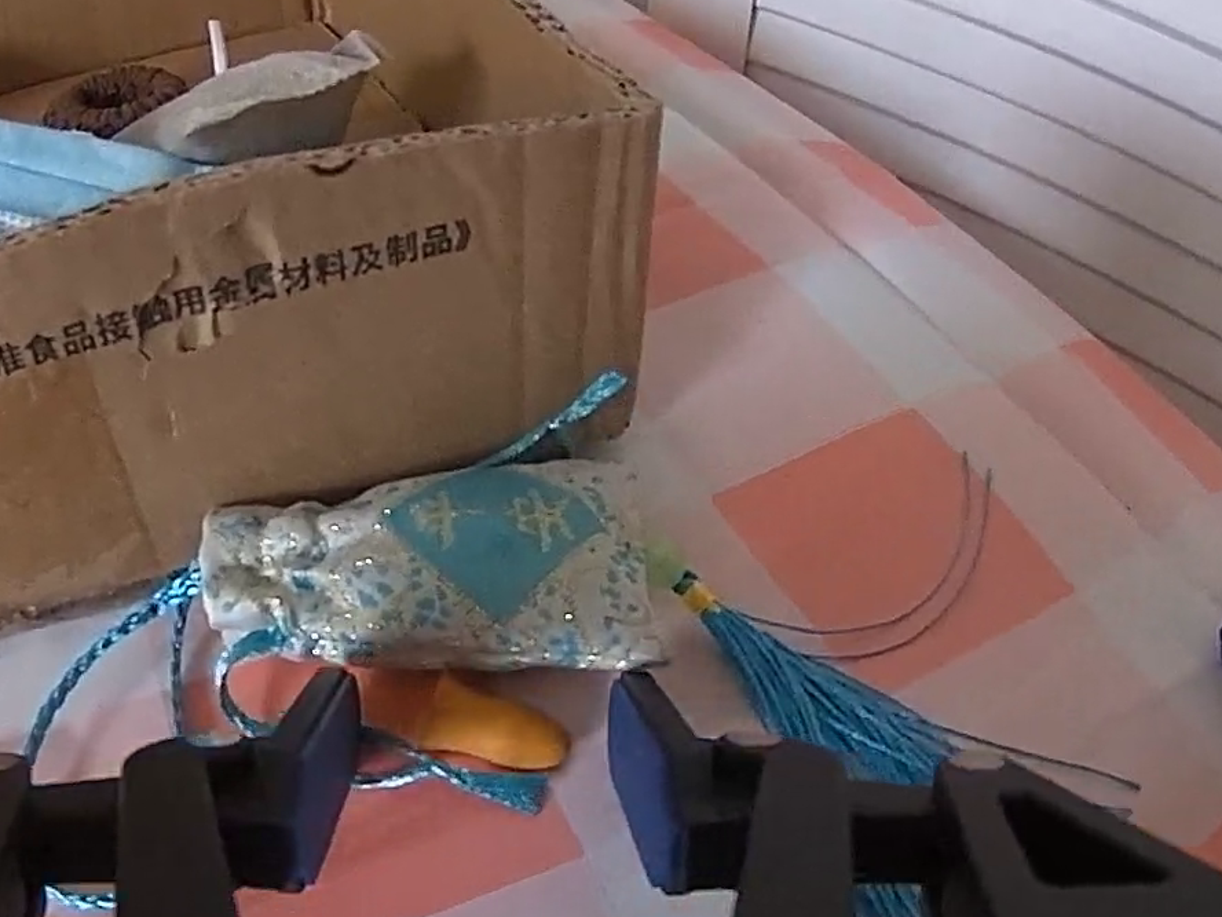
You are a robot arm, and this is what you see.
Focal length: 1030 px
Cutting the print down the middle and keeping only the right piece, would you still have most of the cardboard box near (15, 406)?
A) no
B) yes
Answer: A) no
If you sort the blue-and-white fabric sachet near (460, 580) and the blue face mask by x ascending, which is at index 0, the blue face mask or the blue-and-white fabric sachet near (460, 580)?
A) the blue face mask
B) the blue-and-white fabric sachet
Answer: A) the blue face mask
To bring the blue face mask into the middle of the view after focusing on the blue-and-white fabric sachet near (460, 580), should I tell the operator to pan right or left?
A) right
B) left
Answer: B) left
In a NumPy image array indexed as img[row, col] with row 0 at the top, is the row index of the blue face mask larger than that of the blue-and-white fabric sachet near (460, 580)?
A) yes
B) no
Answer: B) no
